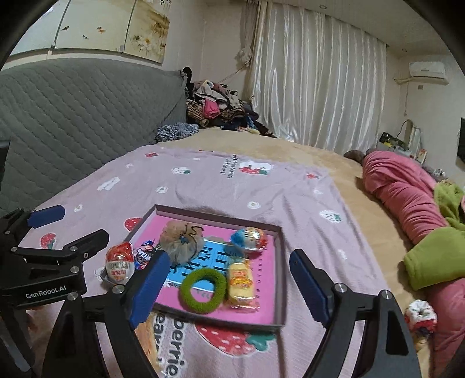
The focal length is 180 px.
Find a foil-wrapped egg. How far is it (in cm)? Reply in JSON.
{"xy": [249, 238], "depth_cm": 32.4}
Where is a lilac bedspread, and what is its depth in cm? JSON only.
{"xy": [299, 198], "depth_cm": 53.8}
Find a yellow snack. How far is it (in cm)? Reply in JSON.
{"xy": [241, 288], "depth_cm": 25.2}
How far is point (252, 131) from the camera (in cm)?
175.1
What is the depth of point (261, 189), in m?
0.56
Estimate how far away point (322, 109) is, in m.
2.05
